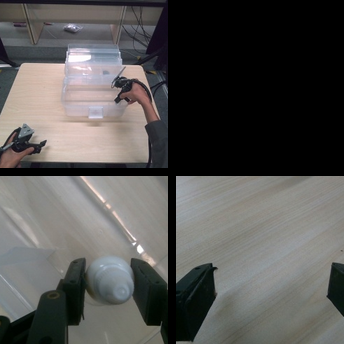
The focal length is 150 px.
- point (113, 320) depth beyond the small white rounded bottle at (108, 281): 4.3 inches
- point (35, 193) depth beyond point (101, 276): 4.0 inches
- point (101, 319) depth beyond point (151, 310): 4.5 inches
- measured depth of point (41, 207): 7.2 inches
